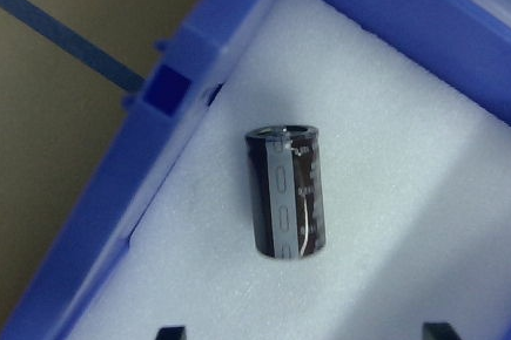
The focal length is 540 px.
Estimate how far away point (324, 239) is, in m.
0.24
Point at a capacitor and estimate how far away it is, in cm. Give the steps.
Position in the image: (284, 153)
Opposite edges: (252, 194), (321, 189)
Size in pixels = √((321 - 252)² + (194 - 189)²) = 69 px
Physical size ≈ 3.0 cm
Depth = focal length · physical size / size in pixels = 540 · 3.0 / 69 = 23.5 cm
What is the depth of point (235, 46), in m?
0.18
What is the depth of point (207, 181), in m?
0.26
